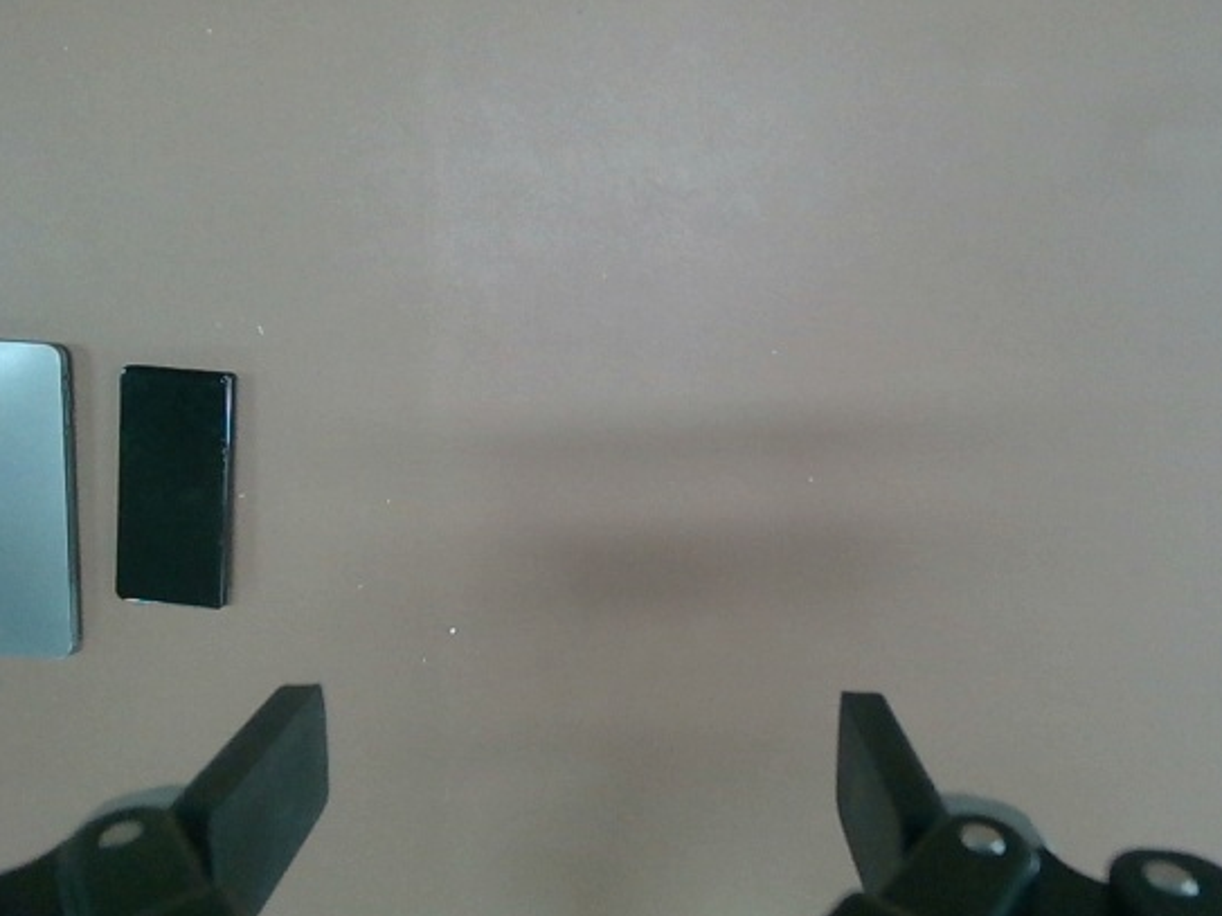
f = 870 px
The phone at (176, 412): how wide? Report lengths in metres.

0.074 metres

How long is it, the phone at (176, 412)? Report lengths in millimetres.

155 millimetres

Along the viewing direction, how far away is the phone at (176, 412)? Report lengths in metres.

0.561 metres

